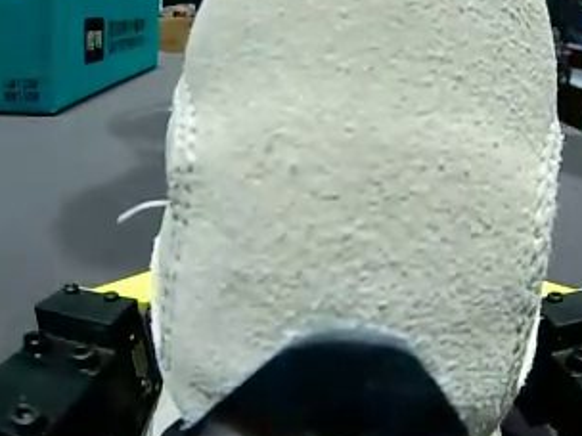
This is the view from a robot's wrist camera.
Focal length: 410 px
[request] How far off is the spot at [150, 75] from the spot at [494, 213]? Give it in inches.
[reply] 25.5 in or so.
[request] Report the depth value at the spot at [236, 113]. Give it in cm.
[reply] 5.7 cm from the camera.
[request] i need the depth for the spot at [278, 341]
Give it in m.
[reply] The camera is 0.056 m from the spot at [278, 341].
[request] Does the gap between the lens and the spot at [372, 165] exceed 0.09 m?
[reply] no
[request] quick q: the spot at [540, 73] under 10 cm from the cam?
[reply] yes
